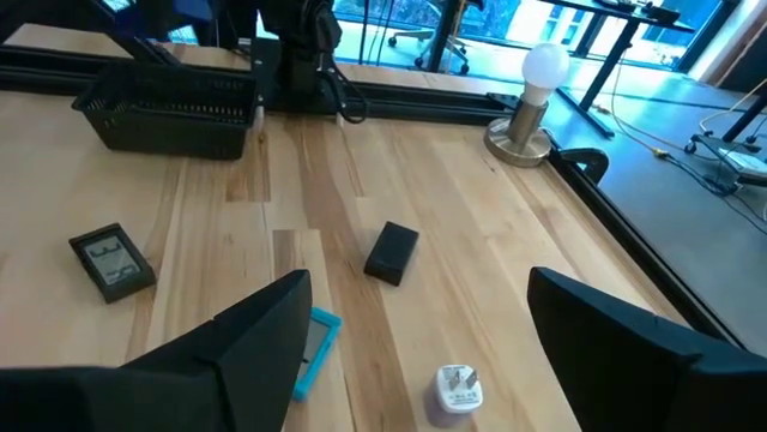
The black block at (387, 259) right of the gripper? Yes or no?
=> no
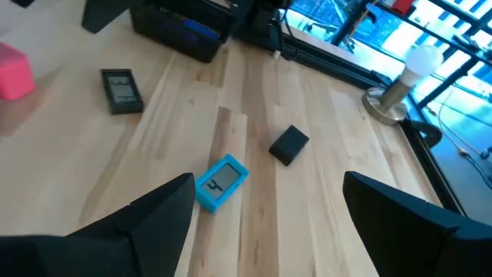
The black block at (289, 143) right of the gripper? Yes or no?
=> yes
